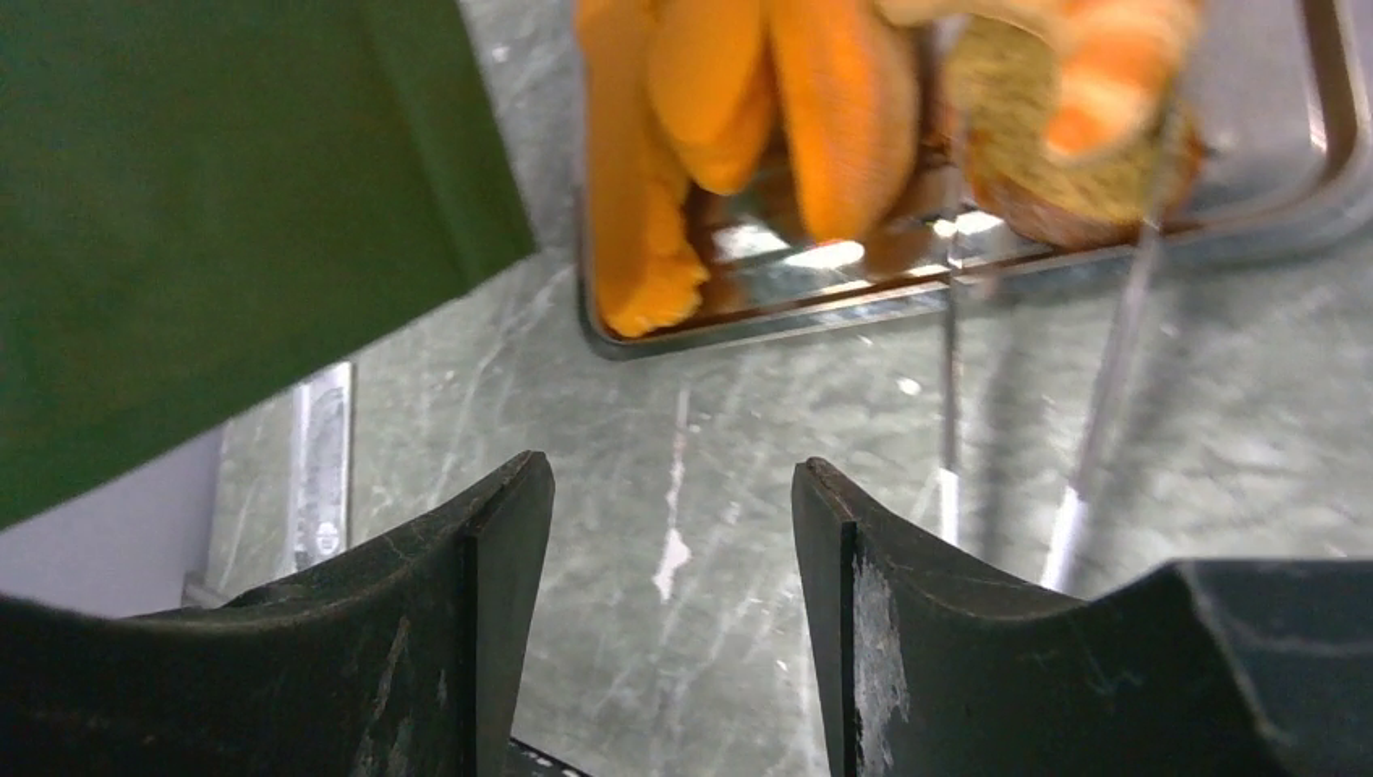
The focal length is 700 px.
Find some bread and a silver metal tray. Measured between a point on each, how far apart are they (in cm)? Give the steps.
Bread: at (1074, 206), depth ≈ 25.5 cm
Silver metal tray: at (1279, 76), depth ≈ 24.4 cm
Gap across the image ≈ 8.0 cm
Depth gap = 25.5 − 24.4 = 1.1 cm
Total distance = √(gap across the image² + depth gap²) = √(8.0² + 1.1²) = 8.1 cm
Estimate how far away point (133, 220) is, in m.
0.21
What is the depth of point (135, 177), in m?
0.21
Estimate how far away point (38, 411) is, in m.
0.19
